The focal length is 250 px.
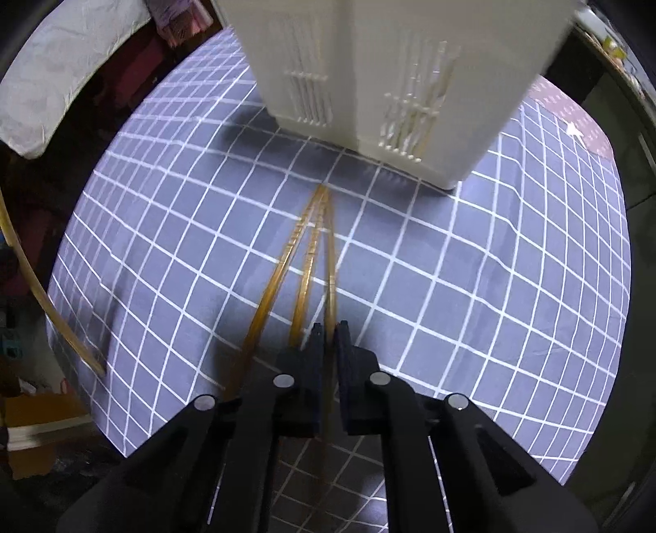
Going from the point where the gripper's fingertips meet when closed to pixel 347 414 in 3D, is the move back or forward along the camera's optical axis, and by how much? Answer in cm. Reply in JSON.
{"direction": "back", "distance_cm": 6.0}

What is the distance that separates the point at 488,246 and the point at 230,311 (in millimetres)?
160

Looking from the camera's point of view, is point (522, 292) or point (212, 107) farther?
point (212, 107)

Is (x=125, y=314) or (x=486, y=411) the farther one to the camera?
(x=125, y=314)

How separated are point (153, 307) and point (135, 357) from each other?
0.04 meters

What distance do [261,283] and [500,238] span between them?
0.491ft

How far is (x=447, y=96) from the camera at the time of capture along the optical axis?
0.243 ft

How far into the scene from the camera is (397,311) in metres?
0.13

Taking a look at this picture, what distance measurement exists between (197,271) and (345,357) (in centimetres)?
10.8

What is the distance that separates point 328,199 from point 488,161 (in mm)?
121

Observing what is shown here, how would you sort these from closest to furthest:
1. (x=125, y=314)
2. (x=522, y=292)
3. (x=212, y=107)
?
(x=522, y=292) → (x=125, y=314) → (x=212, y=107)

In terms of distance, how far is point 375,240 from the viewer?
5.45 inches

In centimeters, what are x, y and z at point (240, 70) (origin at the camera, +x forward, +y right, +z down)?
(18.6, -8.7, -20.4)

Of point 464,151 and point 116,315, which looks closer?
point 464,151

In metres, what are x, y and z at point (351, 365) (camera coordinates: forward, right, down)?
(0.092, 0.010, 0.036)

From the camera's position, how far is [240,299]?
140 millimetres

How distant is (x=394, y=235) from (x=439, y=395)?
95 millimetres

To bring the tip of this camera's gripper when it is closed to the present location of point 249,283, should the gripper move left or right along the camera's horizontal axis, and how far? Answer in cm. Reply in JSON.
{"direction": "left", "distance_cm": 4.5}

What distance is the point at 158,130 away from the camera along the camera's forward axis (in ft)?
0.60

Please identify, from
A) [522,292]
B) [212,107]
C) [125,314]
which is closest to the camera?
[522,292]

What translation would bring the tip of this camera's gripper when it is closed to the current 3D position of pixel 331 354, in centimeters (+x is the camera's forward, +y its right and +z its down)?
(-0.1, 0.2, 0.7)

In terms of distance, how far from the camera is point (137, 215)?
0.16 meters

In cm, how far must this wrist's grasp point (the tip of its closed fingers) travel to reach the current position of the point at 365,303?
2.8

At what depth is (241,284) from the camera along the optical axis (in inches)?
5.58

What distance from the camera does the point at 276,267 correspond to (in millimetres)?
141

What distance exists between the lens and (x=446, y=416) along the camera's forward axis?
0.06 meters

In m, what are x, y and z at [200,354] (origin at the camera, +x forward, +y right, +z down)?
(0.136, -0.077, 0.051)
